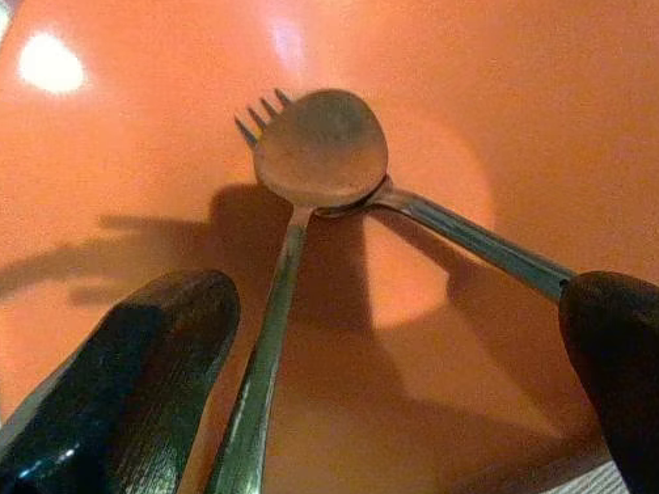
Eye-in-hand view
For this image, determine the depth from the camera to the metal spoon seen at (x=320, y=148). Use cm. About 17.5 centimeters.
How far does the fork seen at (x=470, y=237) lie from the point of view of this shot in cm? About 14.1 centimeters.
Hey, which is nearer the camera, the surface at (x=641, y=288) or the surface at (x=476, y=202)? The surface at (x=641, y=288).
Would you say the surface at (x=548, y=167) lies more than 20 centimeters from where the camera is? No.
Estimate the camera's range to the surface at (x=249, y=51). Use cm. About 18.1 centimeters.
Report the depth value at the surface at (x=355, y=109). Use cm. About 18.6 centimeters.
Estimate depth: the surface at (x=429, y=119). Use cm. About 18.7 centimeters.
